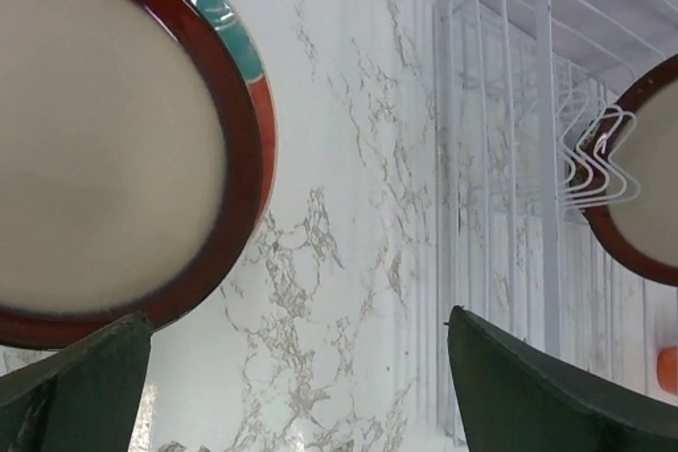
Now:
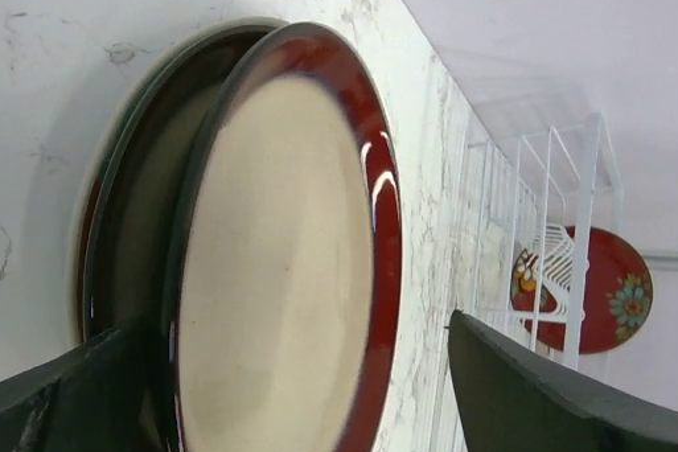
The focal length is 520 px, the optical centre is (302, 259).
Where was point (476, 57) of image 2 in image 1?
out of view
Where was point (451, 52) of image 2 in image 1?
out of view
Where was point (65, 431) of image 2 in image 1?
on the gripper
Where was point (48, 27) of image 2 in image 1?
out of view
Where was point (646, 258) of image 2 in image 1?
out of view
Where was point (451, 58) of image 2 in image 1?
out of view
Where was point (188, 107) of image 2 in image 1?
out of view
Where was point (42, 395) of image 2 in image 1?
on the gripper
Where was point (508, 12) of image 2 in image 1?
out of view
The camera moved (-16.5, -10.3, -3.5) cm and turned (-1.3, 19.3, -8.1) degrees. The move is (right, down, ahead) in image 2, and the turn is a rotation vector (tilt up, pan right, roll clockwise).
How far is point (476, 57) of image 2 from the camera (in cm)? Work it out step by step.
Match in image 1: out of view, so can't triangulate
Depth ≈ 43.1 cm
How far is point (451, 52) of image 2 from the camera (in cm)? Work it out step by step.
Match in image 1: out of view, so can't triangulate
Depth ≈ 42.8 cm
